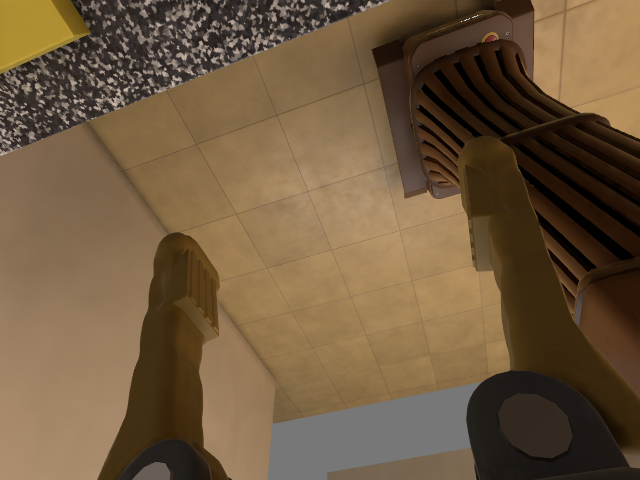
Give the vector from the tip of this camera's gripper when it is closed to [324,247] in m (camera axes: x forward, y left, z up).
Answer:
(1.488, -0.019, -0.044)

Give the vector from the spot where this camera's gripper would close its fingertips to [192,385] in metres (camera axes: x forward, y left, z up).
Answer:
(-0.043, 0.036, -0.048)

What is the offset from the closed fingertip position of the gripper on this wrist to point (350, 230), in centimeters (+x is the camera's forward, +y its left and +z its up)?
(143.6, -13.7, 3.5)

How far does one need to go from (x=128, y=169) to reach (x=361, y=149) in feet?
3.04

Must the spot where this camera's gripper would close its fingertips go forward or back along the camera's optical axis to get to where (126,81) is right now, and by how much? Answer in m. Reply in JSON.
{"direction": "forward", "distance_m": 0.208}

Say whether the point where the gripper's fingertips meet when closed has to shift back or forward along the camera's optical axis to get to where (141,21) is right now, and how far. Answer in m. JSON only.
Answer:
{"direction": "forward", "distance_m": 0.179}

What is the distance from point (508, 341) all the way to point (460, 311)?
79.21 inches

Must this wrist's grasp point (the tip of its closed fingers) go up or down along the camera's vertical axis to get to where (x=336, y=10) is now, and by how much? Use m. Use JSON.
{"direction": "up", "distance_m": 0.200}

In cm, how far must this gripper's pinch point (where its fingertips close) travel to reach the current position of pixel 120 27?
31.9

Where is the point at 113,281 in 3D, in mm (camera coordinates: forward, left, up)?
(1181, 706, -142)

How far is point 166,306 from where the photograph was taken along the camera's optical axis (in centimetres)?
10.5

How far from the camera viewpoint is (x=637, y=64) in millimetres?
1196

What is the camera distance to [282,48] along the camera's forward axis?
3.735ft

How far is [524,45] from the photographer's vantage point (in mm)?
1038

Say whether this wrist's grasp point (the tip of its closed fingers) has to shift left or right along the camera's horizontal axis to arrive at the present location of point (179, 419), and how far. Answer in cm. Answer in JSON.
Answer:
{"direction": "left", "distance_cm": 3.4}

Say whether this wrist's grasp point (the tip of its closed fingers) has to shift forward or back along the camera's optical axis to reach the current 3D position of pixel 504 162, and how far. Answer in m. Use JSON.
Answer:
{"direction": "back", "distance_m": 0.030}

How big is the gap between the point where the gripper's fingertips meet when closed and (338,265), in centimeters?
156.4

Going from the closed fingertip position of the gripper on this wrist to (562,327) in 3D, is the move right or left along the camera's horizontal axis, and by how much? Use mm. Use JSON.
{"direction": "right", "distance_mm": 41}

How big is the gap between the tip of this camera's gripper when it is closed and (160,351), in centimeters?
7.3

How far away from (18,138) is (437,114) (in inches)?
35.16
